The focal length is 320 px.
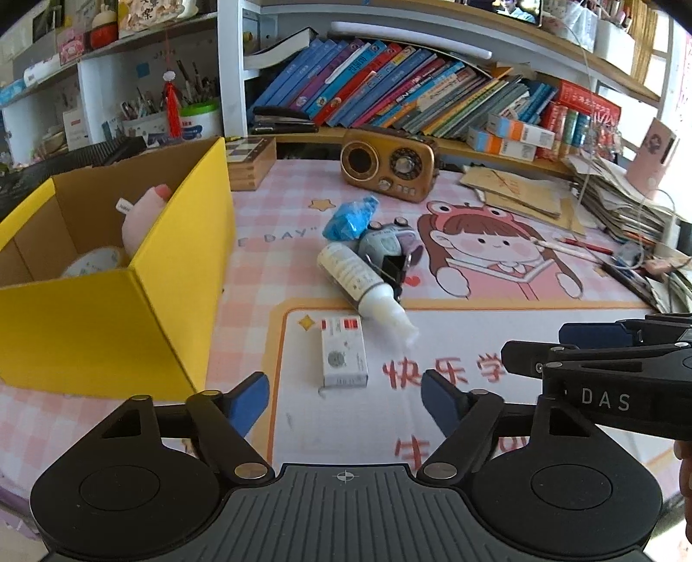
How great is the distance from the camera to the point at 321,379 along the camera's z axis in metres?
0.223

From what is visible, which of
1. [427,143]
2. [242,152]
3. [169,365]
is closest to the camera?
[169,365]

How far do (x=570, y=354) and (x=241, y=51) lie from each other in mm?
602

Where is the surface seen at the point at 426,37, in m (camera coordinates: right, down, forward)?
(0.144, -0.475, 0.431)

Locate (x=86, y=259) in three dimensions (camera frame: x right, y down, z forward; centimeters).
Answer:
(-26.9, -4.0, 25.1)

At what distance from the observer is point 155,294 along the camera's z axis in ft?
0.462

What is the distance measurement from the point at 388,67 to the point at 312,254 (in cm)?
44.5

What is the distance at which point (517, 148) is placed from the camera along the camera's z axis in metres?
0.539

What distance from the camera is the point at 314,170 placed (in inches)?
19.86

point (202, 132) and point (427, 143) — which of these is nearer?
point (427, 143)

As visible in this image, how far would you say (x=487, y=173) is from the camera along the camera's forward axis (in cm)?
53.8

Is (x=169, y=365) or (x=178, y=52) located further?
(x=178, y=52)

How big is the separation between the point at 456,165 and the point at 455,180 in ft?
0.292

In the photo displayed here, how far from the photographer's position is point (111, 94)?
1.753 ft

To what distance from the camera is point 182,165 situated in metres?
0.274

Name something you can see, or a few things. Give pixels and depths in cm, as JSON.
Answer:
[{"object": "plush", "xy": [143, 216], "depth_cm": 24.7}]

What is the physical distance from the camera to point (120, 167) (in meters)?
0.260

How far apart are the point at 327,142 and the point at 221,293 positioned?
395 millimetres
